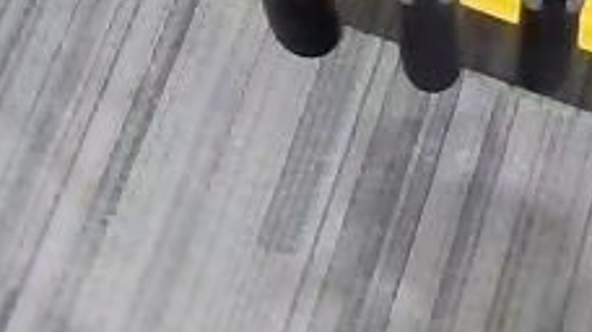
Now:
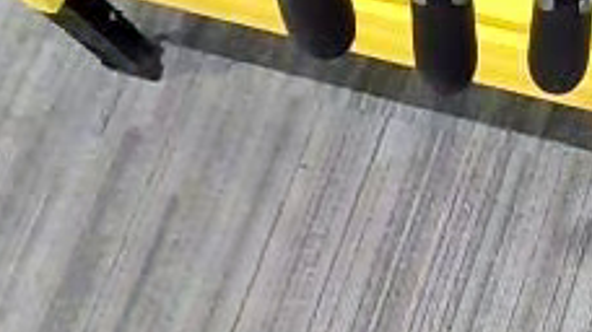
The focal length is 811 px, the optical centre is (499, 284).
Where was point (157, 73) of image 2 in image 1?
out of view
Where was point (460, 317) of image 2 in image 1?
out of view
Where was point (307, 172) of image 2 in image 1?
out of view
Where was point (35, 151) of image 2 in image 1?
out of view
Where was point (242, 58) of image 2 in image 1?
out of view
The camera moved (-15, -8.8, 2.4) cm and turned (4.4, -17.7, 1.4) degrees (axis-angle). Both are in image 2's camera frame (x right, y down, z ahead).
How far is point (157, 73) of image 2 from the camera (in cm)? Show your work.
Match in image 1: out of view, so can't triangulate
Estimated depth ≈ 73.3 cm
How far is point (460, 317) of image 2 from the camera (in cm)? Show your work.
Match in image 1: out of view, so can't triangulate
Estimated depth ≈ 63.7 cm
